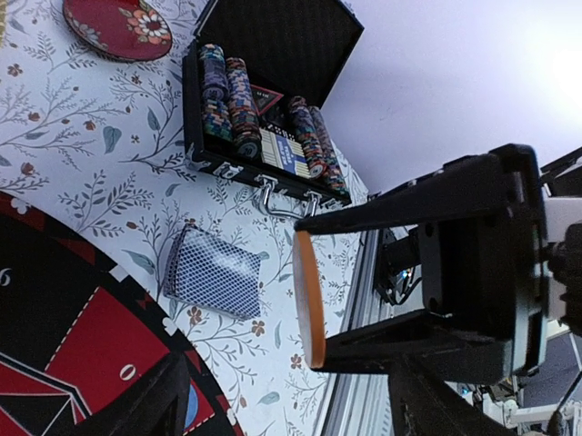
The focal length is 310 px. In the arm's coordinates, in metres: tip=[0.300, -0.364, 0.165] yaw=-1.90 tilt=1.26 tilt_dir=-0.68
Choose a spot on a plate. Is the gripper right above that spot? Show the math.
Plate: at (125, 29)
Where the gripper would land: (289, 370)
Offset right in the image ≈ -0.147 m
Offset up in the image ≈ 0.355 m
Image right, in the arm's axes = (cos(yaw), sin(yaw)) = (cos(-1.90), sin(-1.90)) = (-0.323, -0.946)
Image up, in the arm's axes = (-sin(yaw), cos(yaw)) = (0.946, -0.323)
Move = offset right * image right + offset up * image up = -0.147 * (-0.323, -0.946) + 0.355 * (0.946, -0.323) = (0.383, 0.024) m
Goal = tip + move = (0.300, -0.364) + (0.383, 0.024) = (0.683, -0.340) m
Length of the move = sqrt(0.383^2 + 0.024^2) = 0.384 m
Lined up (within 0.02 m)? 0.384 >= 0.02, so no
